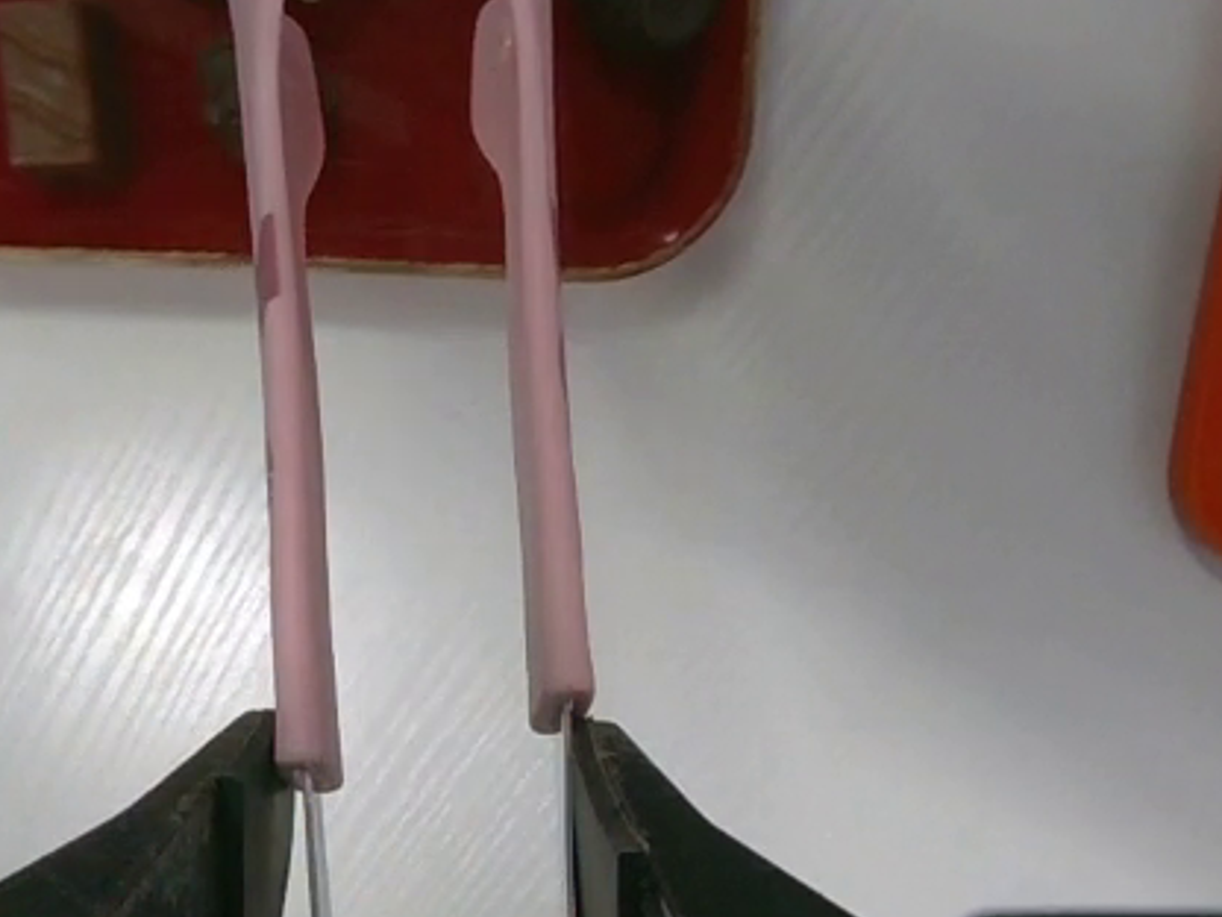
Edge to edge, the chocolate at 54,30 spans 2.2 cm.
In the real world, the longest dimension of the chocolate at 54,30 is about 3.5 cm.
